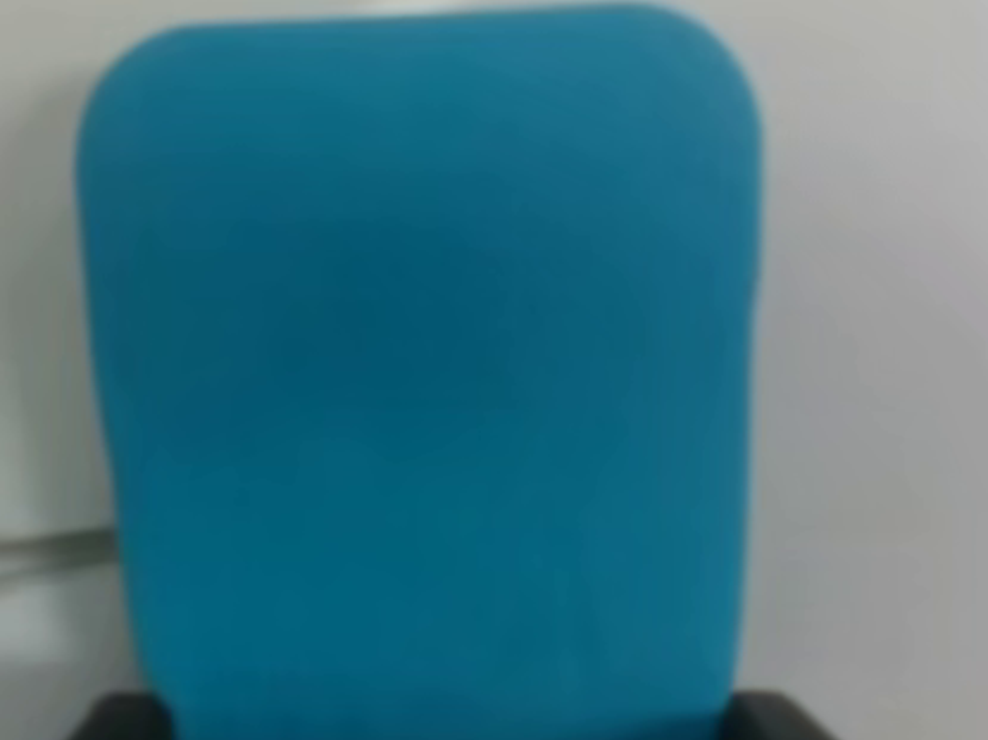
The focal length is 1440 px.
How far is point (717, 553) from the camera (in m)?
0.12
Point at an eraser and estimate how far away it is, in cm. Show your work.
Position in the image: (420, 377)
Edge pixels: (120, 523), (743, 523)
Size in the image = 743 - 120 = 623 px
True size ~ 5.0 cm
Distance = focal length * true size / size in the image = 1440 * 5.0 / 623 = 11.6 cm
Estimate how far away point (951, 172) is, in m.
0.13
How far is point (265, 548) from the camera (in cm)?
11.5
